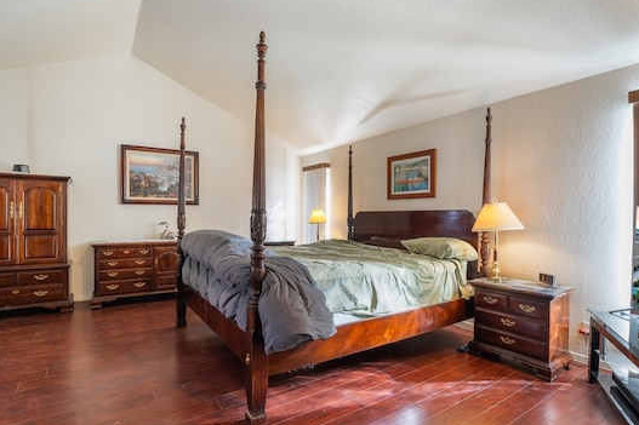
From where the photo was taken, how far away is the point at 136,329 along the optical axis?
334cm

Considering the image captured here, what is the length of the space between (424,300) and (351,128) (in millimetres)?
2766

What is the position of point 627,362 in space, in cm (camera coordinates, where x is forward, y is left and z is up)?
(259, -228, -112)

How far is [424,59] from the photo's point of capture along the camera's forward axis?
3.09 meters

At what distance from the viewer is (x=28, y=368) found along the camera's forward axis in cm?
241

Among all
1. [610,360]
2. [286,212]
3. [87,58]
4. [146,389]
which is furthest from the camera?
[286,212]

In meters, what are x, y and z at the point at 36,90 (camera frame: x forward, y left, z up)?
(4.20, 3.53, 1.52)

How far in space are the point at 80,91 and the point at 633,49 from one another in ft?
18.7

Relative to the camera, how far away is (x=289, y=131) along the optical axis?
18.0ft

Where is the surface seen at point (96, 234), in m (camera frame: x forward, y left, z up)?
(4.54, 3.02, -0.30)

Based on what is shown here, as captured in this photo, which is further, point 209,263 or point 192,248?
point 192,248

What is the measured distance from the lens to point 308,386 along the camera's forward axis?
90.3 inches

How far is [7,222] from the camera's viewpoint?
12.0 feet

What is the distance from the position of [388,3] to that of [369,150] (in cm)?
234

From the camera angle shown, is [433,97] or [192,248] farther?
[433,97]

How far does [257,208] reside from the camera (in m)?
1.85

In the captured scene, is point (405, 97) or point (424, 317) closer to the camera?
point (424, 317)

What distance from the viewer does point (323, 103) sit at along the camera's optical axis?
4.40m

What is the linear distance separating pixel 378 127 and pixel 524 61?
6.18 ft

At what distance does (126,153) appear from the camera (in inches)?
186

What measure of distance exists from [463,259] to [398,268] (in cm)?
86

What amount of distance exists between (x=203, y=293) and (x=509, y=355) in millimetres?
2439

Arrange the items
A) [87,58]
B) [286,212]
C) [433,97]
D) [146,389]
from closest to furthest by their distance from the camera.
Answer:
1. [146,389]
2. [433,97]
3. [87,58]
4. [286,212]
